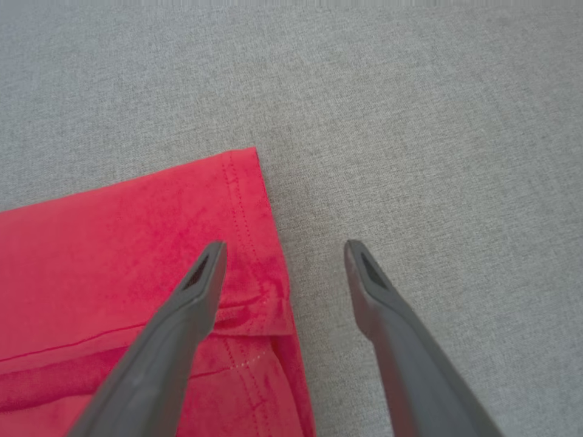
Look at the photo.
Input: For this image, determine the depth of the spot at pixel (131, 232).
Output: ~137 mm
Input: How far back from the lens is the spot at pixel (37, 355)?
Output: ~126 mm
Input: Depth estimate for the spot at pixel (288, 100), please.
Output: ~168 mm
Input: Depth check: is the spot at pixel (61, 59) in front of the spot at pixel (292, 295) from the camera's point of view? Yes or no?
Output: No
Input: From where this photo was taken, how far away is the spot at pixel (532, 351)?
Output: ~129 mm
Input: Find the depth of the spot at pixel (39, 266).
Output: ~137 mm
